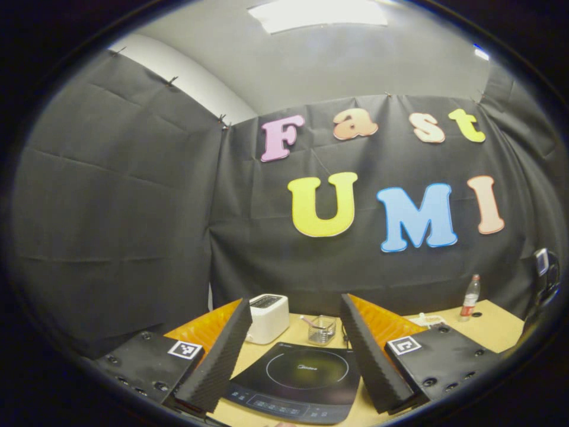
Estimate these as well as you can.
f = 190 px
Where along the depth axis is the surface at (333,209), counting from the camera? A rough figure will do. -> 0.88m
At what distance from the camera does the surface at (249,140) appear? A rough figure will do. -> 1.23m
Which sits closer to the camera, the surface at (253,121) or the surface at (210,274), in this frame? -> the surface at (210,274)
